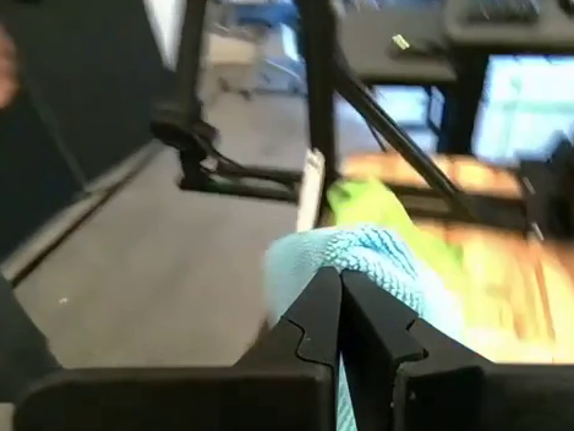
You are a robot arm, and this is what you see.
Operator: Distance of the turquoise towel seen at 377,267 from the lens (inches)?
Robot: 4.3 in
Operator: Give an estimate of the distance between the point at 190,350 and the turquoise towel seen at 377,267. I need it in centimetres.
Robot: 131.6 cm
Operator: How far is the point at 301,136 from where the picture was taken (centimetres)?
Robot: 242.4 cm
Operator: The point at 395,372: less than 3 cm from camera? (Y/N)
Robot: N
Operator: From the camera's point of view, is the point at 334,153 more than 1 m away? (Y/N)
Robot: N
